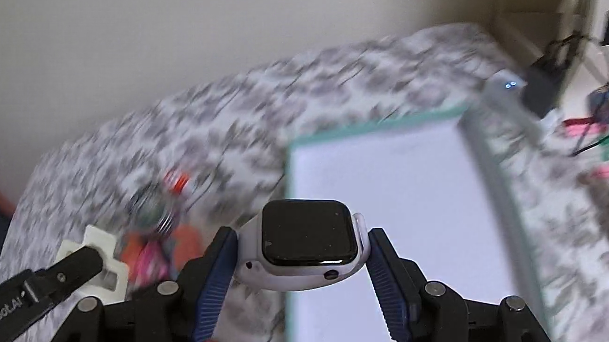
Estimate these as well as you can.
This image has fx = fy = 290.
[request] How long is the white smartwatch? [mm]
[reply] about 51 millimetres
[request] distance from camera to the white smartwatch? [mm]
[reply] about 101 millimetres
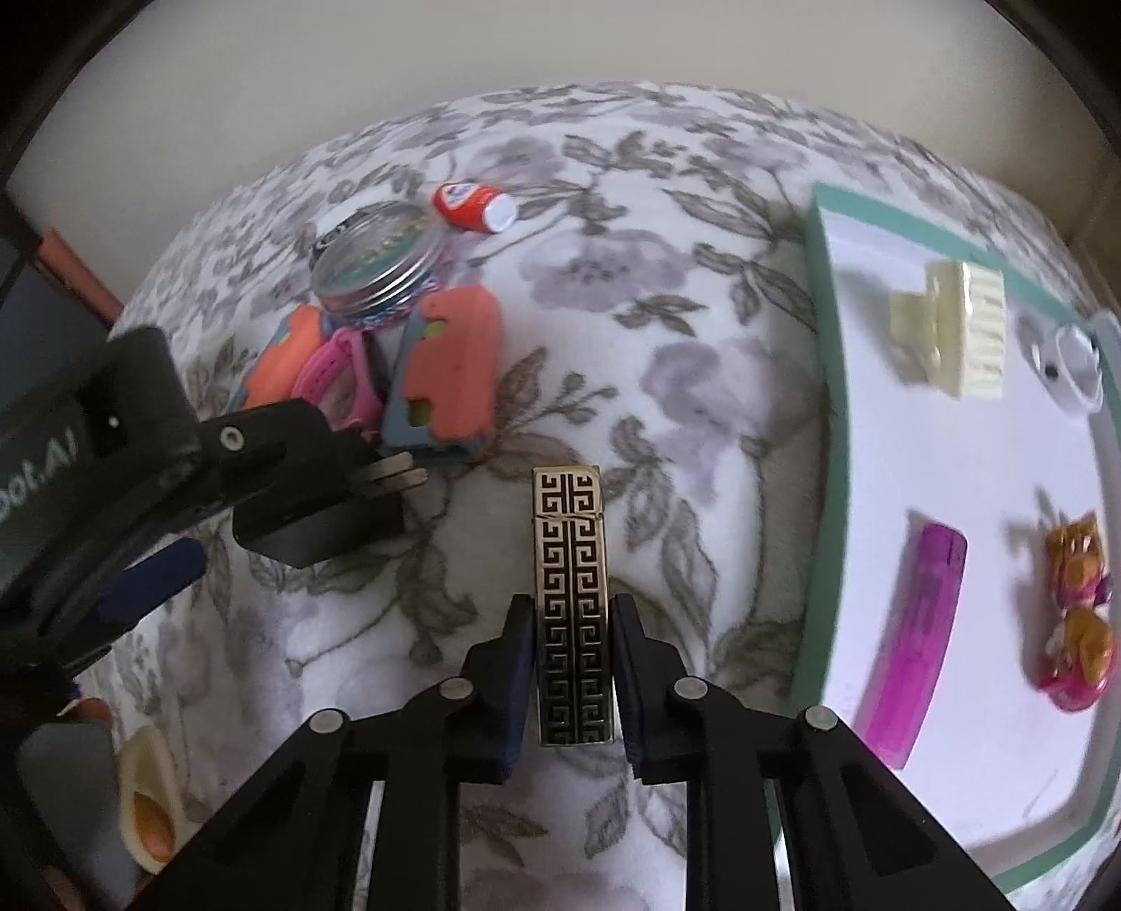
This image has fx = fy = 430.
[request] distance from camera to the gold lighter? [mm]
[reply] about 119 millimetres
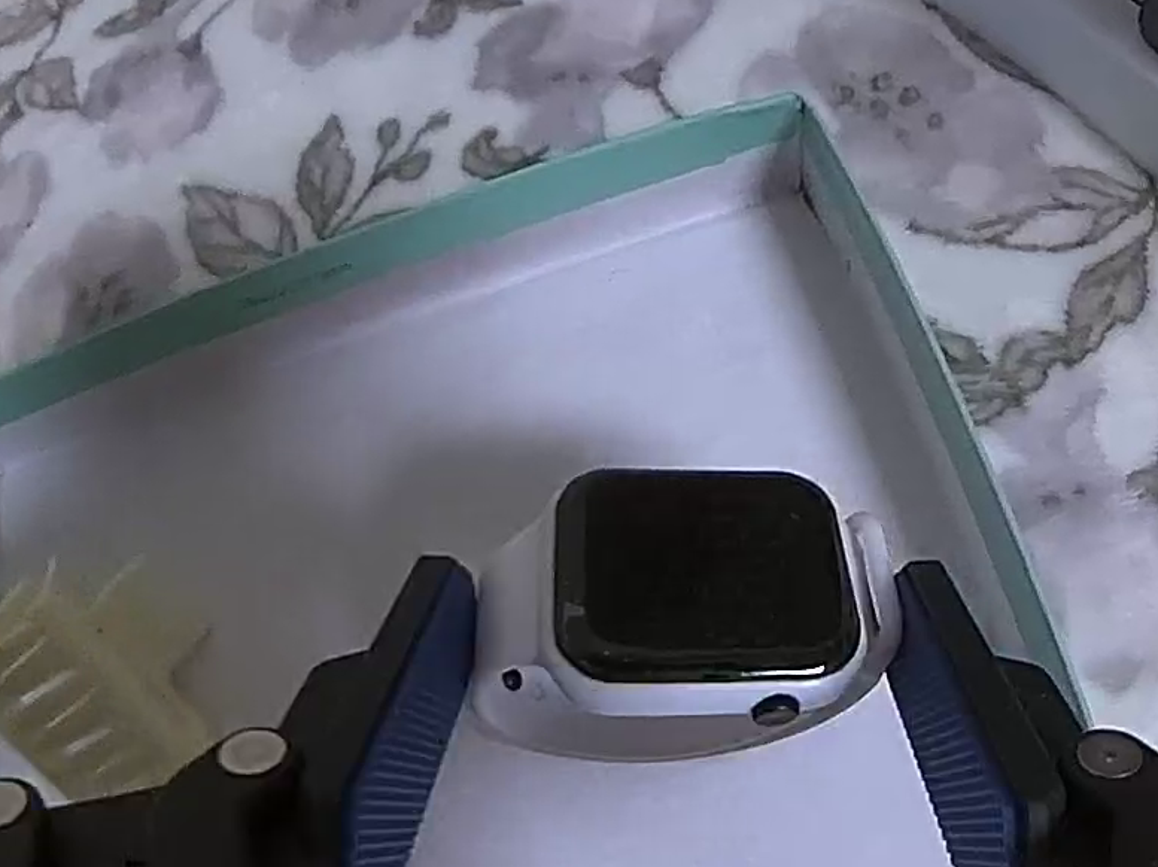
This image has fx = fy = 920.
[request] distance from camera to the white smartwatch? [mm]
[reply] about 100 millimetres
